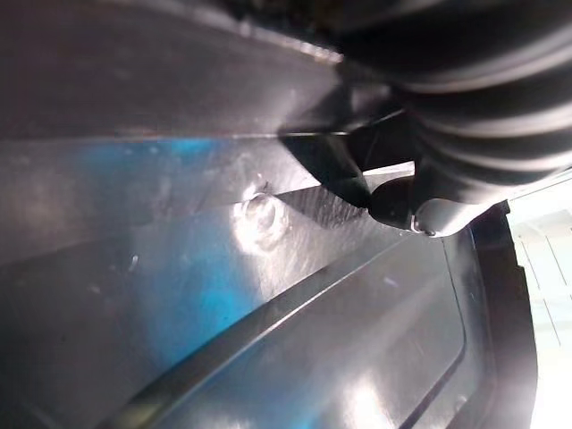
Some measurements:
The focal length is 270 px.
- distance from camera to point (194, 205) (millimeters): 70
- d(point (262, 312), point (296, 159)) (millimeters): 52
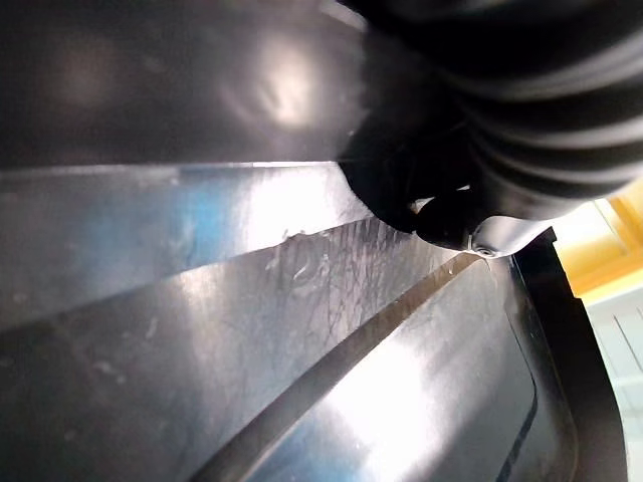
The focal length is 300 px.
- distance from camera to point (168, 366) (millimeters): 64
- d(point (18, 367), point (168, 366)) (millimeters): 32
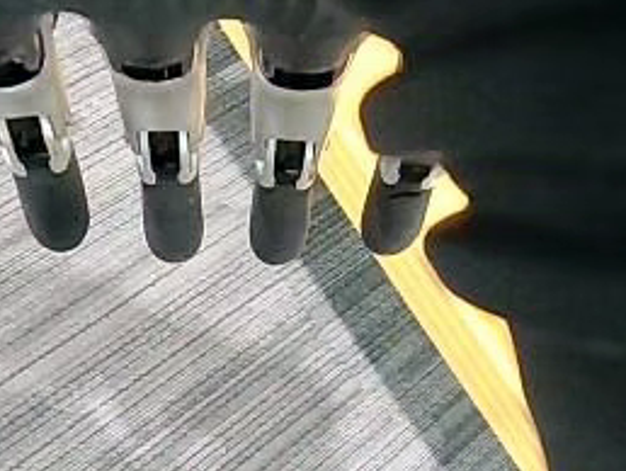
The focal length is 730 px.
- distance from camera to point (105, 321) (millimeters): 567
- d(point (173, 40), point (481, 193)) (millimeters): 63
